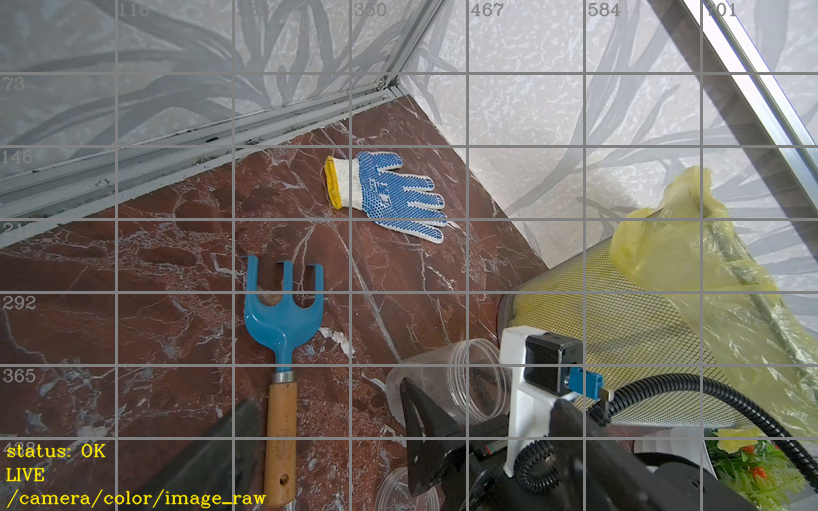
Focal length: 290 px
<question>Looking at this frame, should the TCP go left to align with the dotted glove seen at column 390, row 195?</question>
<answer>Yes</answer>
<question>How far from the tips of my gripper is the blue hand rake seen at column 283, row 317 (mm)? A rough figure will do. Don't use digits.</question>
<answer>Two hundred millimetres</answer>
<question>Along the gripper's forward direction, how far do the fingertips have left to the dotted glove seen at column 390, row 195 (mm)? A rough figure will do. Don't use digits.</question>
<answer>Three hundred sixty-seven millimetres</answer>
